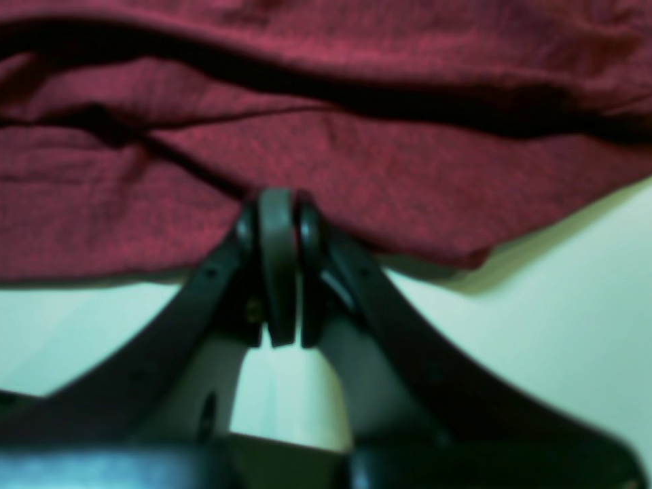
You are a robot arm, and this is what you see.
- What's the distance from my viewpoint to the t-shirt @ [60, 191]?
- 0.138 m.
- Tell me how far into the scene the spot at [83, 315] sits, measured from the camera.
- 0.134 m.
- Find which of the spot at [169, 347] and the spot at [39, 125] lies farther from the camera.
- The spot at [39, 125].
- depth from camera for the spot at [395, 81]
- 0.146 m.
- depth from camera for the spot at [425, 142]
- 0.155 m.
- Please report the distance between the lens and the spot at [535, 62].
- 0.159 m.
- Depth estimate for the spot at [572, 138], please.
- 0.161 m.
